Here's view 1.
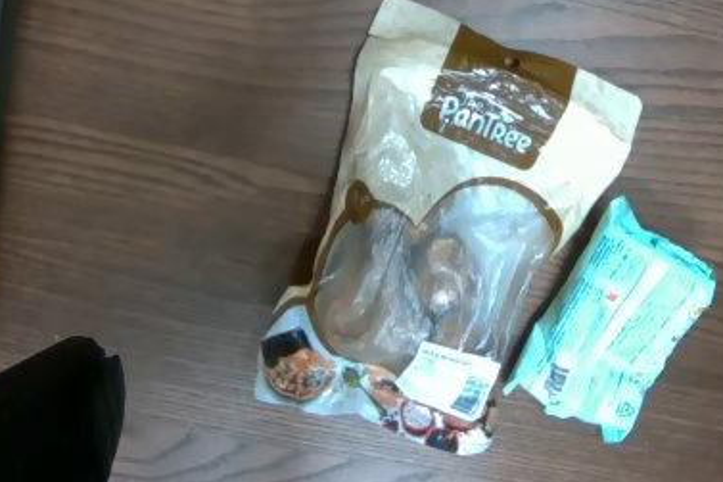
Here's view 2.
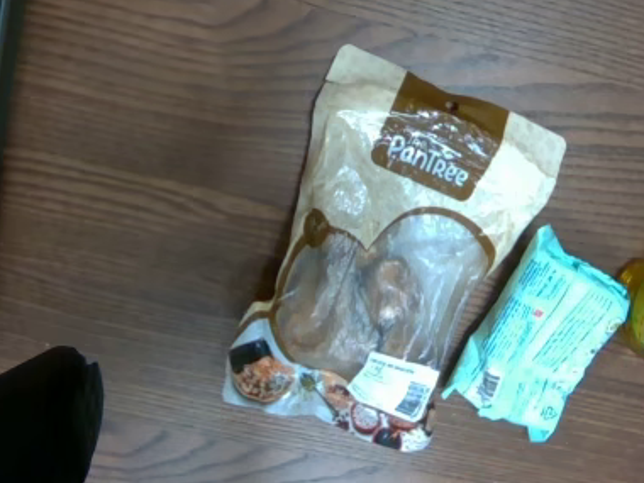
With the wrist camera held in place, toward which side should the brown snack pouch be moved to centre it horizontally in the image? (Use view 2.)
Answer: left
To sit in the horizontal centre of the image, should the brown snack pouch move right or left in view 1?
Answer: left
